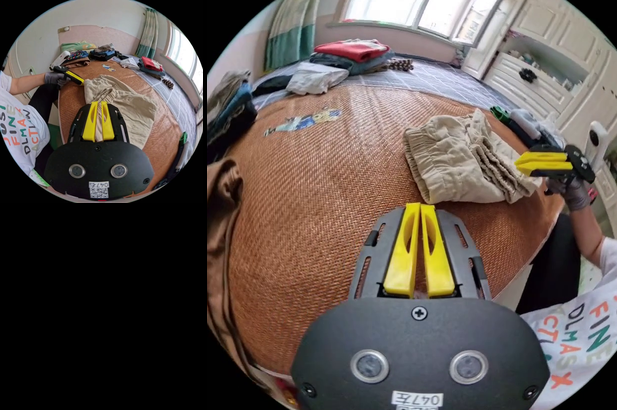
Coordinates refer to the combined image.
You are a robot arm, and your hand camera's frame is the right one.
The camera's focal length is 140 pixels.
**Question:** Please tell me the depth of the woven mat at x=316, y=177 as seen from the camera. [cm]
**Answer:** Roughly 19.0 cm.

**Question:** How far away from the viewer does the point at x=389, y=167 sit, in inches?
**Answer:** About 9.4 in from the camera.

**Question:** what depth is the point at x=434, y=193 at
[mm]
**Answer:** Estimated at 197 mm.

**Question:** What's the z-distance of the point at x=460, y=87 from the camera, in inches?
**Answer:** Around 36.4 in.

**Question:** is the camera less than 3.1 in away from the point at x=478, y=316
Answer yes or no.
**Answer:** yes

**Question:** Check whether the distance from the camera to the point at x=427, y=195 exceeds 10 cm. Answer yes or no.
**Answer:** yes

